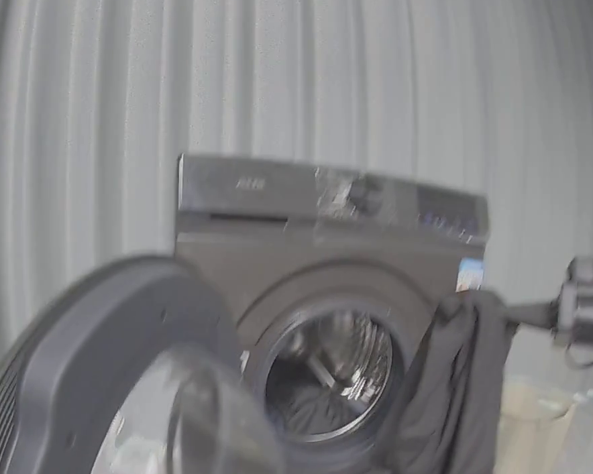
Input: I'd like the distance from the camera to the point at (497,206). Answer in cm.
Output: 142.2
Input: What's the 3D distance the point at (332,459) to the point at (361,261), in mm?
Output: 387
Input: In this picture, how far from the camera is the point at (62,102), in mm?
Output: 874
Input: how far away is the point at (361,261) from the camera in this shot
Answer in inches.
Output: 23.5
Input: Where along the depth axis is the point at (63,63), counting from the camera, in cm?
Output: 86.8
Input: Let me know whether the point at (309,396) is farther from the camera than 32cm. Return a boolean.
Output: True
